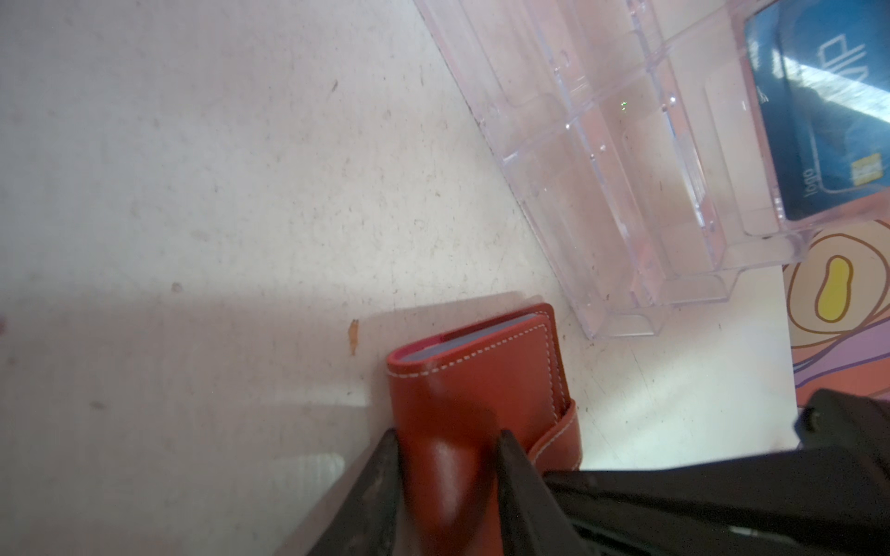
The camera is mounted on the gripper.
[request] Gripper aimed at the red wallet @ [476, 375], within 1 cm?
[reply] No.
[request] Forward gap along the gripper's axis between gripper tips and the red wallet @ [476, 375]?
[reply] That'd be 1.0 cm.
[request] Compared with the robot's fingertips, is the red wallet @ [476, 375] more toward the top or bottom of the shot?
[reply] The red wallet @ [476, 375] is closer to the top edge than the robot's fingertips.
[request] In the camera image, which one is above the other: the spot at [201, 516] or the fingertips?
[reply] The fingertips appear above the spot at [201, 516] in the camera image.
